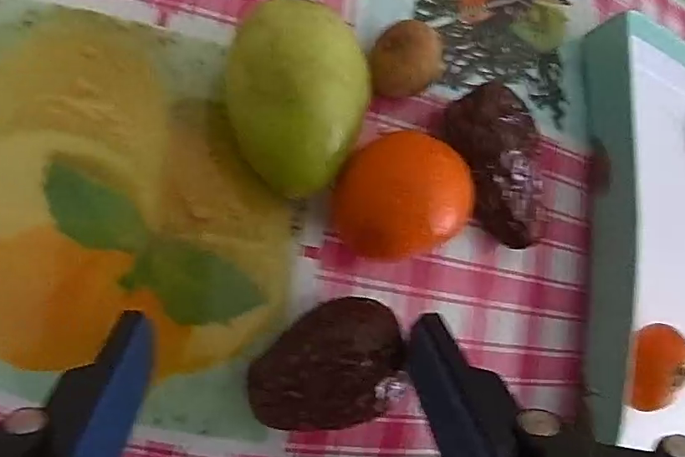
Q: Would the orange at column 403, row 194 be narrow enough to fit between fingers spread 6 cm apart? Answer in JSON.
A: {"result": true}
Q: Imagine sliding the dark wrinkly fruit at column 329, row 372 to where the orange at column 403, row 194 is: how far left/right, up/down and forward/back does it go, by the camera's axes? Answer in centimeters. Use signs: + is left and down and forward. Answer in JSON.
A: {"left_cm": -1.8, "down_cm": -4.2, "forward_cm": 0.6}
